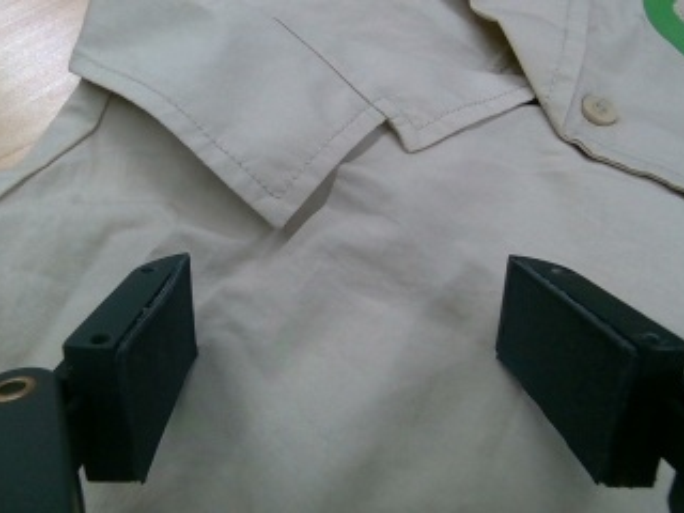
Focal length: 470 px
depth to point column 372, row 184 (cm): 11.4
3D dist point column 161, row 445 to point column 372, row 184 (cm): 7.4
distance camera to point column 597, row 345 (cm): 6.9
